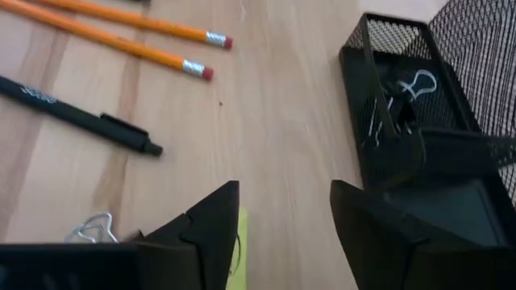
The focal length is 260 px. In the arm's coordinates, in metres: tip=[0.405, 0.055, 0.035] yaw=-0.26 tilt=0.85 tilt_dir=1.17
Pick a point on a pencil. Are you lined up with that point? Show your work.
Pencil: pixel (43, 15)
Spot straight below the gripper: (264, 215)
Offset right in the image ≈ -0.151 m
Offset up in the image ≈ 0.123 m
Image right, in the arm's axes = (cos(yaw), sin(yaw)) = (cos(-0.26), sin(-0.26)) = (0.966, -0.257)
Image up, in the arm's axes = (-sin(yaw), cos(yaw)) = (0.257, 0.966)
Move = offset right * image right + offset up * image up = -0.151 * (0.966, -0.257) + 0.123 * (0.257, 0.966) = (-0.114, 0.158) m
Goal = tip + move = (0.405, 0.055) + (-0.114, 0.158) = (0.291, 0.213) m
Distance to move = sqrt((-0.114)^2 + 0.158^2) = 0.195 m
Lined up (within 0.02 m)? 0.195 >= 0.02, so no
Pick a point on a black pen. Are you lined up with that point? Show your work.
Black pen: pixel (106, 126)
Spot straight below the gripper: (264, 215)
Offset right in the image ≈ -0.092 m
Offset up in the image ≈ 0.044 m
Image right, in the arm's axes = (cos(yaw), sin(yaw)) = (cos(-0.26), sin(-0.26)) = (0.966, -0.257)
Image up, in the arm's axes = (-sin(yaw), cos(yaw)) = (0.257, 0.966)
Move = offset right * image right + offset up * image up = -0.092 * (0.966, -0.257) + 0.044 * (0.257, 0.966) = (-0.078, 0.066) m
Goal = tip + move = (0.405, 0.055) + (-0.078, 0.066) = (0.327, 0.121) m
Distance to move = sqrt((-0.078)^2 + 0.066^2) = 0.102 m
Lined up (within 0.02 m)? 0.102 >= 0.02, so no
